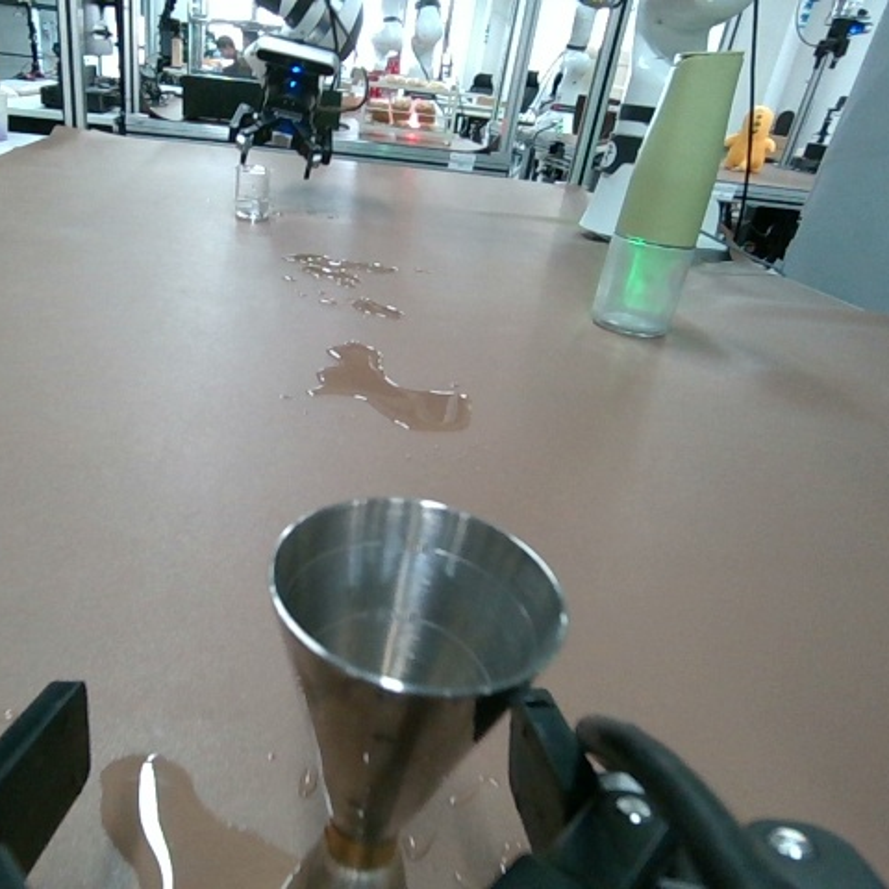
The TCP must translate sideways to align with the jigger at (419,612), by 2.4 centimeters right.
